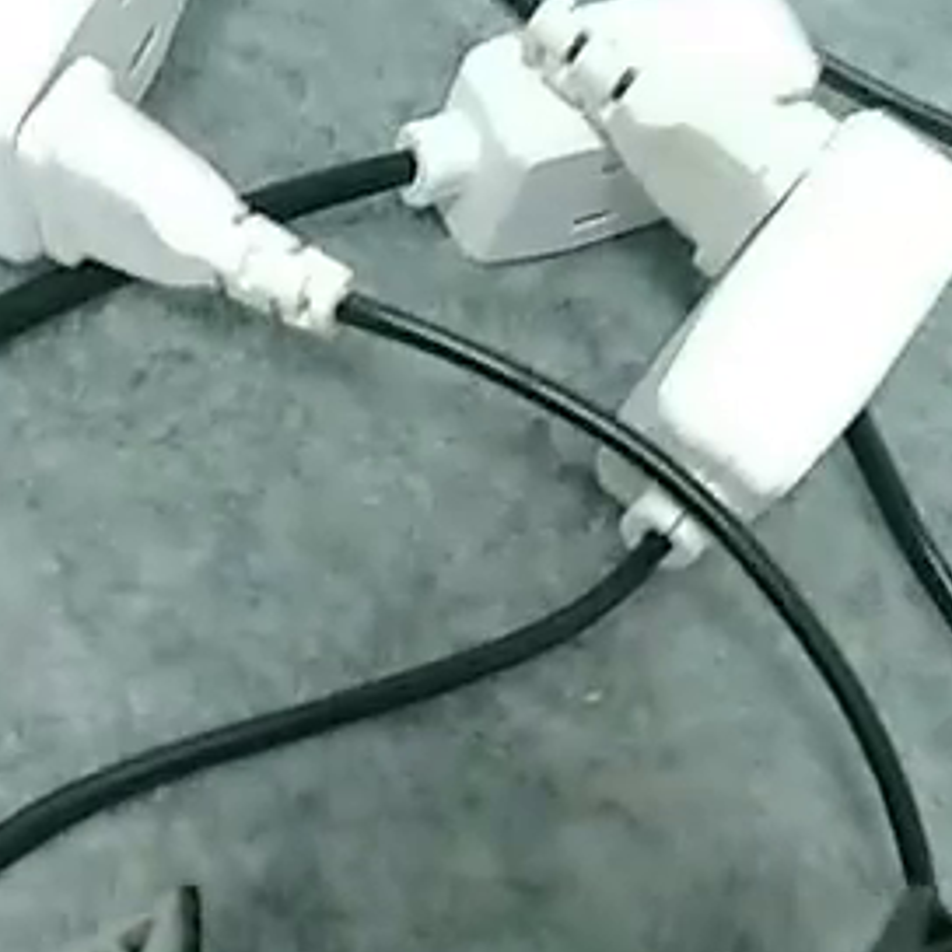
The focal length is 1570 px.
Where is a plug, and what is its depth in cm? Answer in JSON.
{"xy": [152, 201], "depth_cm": 17.6}
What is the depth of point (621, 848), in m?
0.186
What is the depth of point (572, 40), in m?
0.198
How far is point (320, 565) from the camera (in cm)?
19.1
